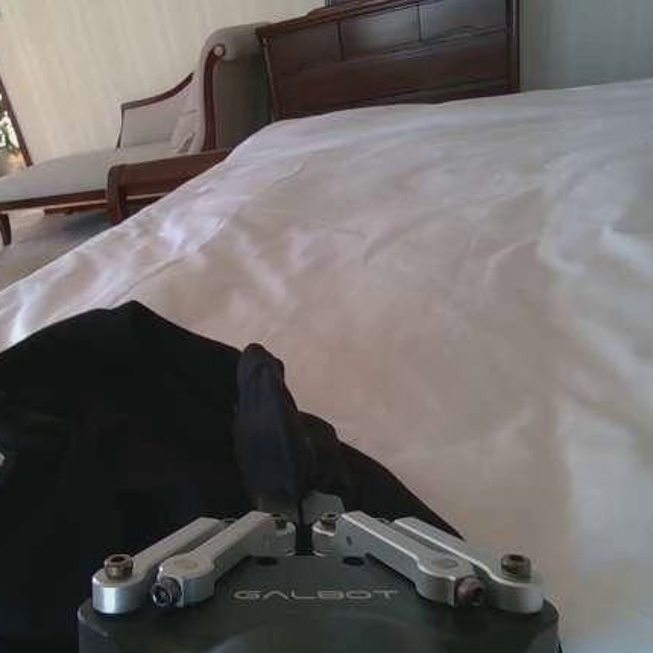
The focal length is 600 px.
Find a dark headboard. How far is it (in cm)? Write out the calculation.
Pixel: (359, 52)
Edge pixels: (268, 64), (518, 37)
Apparent size = sqrt((518 - 268)^2 + (64 - 37)^2) = 251 px
Real size ≈ 111.9 cm
Distance = focal length * real size / apparent size = 600 * 111.9 / 251 = 267.5 cm
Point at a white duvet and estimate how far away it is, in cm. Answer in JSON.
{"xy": [504, 287], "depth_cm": 48.5}
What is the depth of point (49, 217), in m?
4.36
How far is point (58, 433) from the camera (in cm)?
30.9
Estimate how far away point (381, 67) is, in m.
2.68
